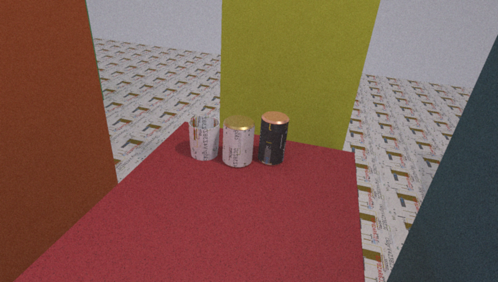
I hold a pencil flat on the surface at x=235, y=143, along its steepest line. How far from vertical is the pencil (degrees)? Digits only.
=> 0
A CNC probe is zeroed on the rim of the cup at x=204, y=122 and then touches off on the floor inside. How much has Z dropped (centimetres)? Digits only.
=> 9
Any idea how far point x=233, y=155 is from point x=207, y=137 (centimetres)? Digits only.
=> 7
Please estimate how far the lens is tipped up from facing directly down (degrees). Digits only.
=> 61
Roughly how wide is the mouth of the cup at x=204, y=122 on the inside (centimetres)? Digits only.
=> 7
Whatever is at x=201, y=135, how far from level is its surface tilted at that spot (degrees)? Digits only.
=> 89
